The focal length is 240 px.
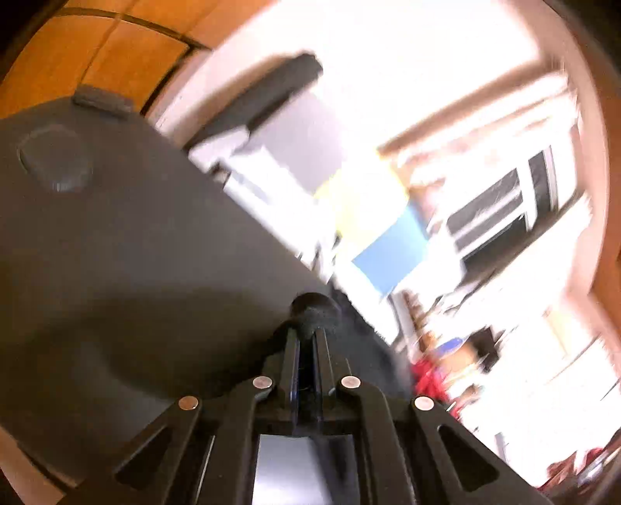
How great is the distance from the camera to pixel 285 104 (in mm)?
806

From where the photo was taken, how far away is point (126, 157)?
0.28 metres

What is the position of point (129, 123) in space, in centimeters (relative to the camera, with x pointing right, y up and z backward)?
(-34.6, 29.0, -31.2)

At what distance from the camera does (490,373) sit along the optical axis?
6.481ft

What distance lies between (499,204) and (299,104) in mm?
1609

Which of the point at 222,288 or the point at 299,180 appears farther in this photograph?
the point at 299,180

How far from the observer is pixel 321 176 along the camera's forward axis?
95.3cm

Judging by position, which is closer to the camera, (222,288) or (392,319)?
(222,288)

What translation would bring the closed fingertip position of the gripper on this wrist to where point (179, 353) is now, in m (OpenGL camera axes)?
(-0.130, -0.051, -0.086)

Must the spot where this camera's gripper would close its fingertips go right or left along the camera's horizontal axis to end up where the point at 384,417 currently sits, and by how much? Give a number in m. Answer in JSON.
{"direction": "right", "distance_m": 0.022}

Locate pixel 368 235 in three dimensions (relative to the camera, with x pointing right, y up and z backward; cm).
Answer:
(29.6, 16.4, -109.7)

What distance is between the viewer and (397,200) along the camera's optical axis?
3.392 feet

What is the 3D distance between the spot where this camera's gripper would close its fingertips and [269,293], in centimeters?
26.9

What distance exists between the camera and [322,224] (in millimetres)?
870

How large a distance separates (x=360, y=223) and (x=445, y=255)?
0.90m

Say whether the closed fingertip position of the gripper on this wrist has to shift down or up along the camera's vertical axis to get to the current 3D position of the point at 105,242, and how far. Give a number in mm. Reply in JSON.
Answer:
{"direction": "up", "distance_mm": 67}

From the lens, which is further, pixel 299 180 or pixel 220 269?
pixel 299 180

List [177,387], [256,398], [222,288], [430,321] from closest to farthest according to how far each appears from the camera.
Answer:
[256,398] → [177,387] → [222,288] → [430,321]

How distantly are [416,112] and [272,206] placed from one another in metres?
0.97

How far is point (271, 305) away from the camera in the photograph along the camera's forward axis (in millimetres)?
379

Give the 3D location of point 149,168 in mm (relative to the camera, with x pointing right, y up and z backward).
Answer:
(-258, 170, -313)

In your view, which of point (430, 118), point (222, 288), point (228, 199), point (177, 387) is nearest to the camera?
point (177, 387)

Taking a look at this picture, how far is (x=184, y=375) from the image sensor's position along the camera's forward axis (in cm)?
20.6

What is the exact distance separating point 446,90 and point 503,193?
36.94 inches

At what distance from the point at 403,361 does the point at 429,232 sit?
0.75m

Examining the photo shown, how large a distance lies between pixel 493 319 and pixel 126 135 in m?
2.62

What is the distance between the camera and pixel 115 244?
21.5cm
